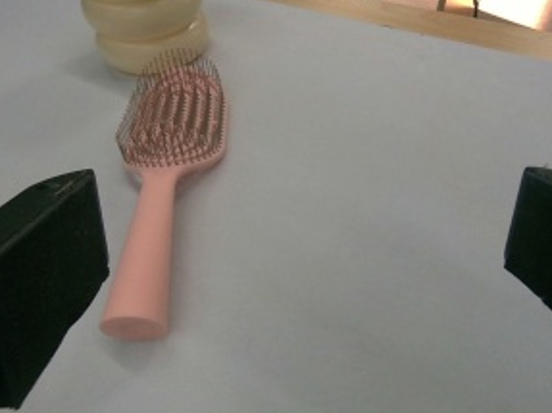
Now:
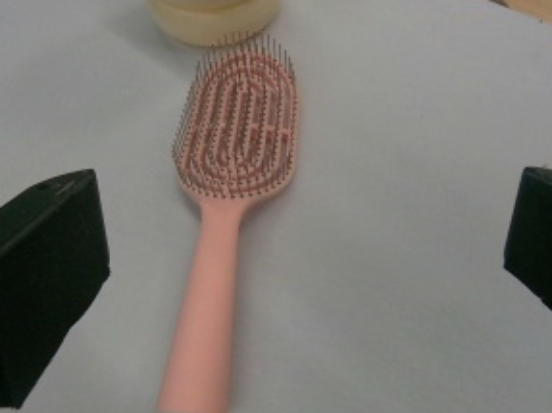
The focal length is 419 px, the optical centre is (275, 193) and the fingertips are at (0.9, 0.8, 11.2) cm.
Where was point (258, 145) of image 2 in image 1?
[191, 131]
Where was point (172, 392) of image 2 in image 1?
[115, 305]
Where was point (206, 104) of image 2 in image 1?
[146, 109]
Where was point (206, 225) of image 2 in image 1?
[145, 188]
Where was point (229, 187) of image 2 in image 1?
[166, 160]
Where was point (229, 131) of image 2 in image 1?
[166, 124]
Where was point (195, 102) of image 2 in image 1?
[135, 107]
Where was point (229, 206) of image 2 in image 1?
[166, 171]
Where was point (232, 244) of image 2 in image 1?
[168, 199]
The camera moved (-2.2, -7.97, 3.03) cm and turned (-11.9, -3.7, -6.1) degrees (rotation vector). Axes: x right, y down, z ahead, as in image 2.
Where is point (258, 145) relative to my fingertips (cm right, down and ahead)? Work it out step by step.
Same point in image 1: (191, 131)
Lens distortion: small
Corrected for the turn = (191, 131) rotated by (11.9, 3.7, 6.1) degrees = (227, 31)
Parallax in y = 31 - 145 = -114 px
Pixels from centre = 31 - 193 = -162 px
Depth = (focal length · move down - pixels from centre · move ahead) / parallax = (419 · (-7.97) - (-162) · 3.03) / (-114) = (-3339.43 - (-490.86)) / (-114) = -2848.57 / (-114) = 25.0 cm
Right of the camera = (x - centre x) · depth / focal length = (258 - 275) · 25.0 / 419 = -1.0 cm
Down from the camera = (y - centre y) · depth / focal length = (145 - 193) · 25.0 / 419 = -2.9 cm
Offset = (right, down, depth) - fingertips = (-1.0, -2.9, 25.0) - (0.9, 0.8, 11.2) = (-1.9, -3.7, 13.8) cm
Between the fingers? no
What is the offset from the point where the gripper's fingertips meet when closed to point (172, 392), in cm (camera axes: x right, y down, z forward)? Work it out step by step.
Same point in image 1: (115, 305)
Lens distortion: small
Corrected for the turn = (115, 305) rotated by (11.9, 3.7, 6.1) degrees = (143, 199)
Parallax in y = 199 - 392 = -193 px
Pixels from centre = 199 - 193 = 6 px
Depth = (focal length · move down - pixels from centre · move ahead) / parallax = (419 · (-7.97) - 6 · 3.03) / (-193) = (-3339.43 - 18.18) / (-193) = -3357.61 / (-193) = 17.4 cm
Right of the camera = (x - centre x) · depth / focal length = (172 - 275) · 17.4 / 419 = -4.3 cm
Down from the camera = (y - centre y) · depth / focal length = (392 - 193) · 17.4 / 419 = 8.3 cm
Offset = (right, down, depth) - fingertips = (-4.3, 8.3, 17.4) - (0.9, 0.8, 11.2) = (-5.2, 7.5, 6.2) cm
Between the fingers? no
